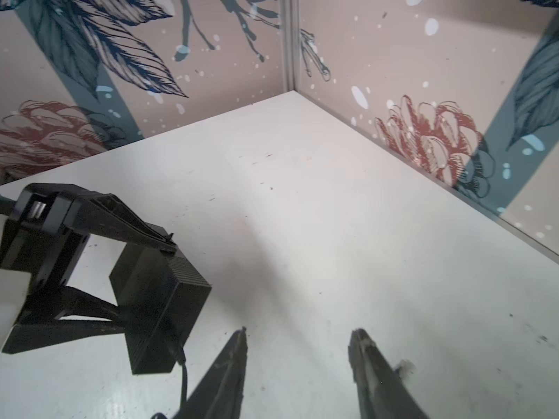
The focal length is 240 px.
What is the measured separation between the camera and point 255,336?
28.5 cm

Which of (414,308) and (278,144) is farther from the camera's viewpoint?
(278,144)

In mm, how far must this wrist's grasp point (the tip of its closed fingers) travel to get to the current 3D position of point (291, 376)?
199

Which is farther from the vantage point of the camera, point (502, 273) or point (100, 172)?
point (100, 172)

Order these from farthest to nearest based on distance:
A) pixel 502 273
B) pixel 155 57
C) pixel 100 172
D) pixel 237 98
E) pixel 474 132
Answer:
1. pixel 237 98
2. pixel 155 57
3. pixel 100 172
4. pixel 474 132
5. pixel 502 273

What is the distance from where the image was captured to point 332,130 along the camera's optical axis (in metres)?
0.56

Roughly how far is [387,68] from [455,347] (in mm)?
471

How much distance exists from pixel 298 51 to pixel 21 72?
60.8 centimetres

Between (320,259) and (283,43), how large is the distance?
62.0cm

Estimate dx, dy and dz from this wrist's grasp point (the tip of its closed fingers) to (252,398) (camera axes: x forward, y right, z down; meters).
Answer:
(0.152, -0.034, 0.133)

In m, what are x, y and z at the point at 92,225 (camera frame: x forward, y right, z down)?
(0.187, -0.137, 0.011)

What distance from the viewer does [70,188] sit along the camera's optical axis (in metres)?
0.20

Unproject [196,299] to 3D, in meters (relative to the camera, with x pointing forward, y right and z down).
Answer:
(0.185, -0.061, 0.063)

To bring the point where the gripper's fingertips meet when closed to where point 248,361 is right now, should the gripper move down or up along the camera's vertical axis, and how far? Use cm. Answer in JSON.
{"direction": "down", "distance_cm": 11.0}

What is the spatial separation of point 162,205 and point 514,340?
53.3 cm

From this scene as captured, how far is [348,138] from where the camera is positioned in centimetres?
52.7

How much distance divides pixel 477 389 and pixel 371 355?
0.864ft

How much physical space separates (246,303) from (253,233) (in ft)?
0.35

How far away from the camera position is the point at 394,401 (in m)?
0.06

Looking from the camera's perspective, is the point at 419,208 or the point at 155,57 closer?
the point at 419,208

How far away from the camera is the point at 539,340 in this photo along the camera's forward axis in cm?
24.4

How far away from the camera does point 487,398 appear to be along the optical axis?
221mm

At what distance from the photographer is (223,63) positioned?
64.3 cm

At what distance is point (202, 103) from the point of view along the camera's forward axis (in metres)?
0.68

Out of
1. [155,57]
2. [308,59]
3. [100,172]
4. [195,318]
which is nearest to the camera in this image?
[195,318]

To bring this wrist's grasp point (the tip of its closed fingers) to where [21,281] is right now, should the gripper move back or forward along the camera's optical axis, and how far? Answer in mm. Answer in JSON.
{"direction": "forward", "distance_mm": 82}

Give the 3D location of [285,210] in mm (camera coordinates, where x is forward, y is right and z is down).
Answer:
(407, 12, 1)
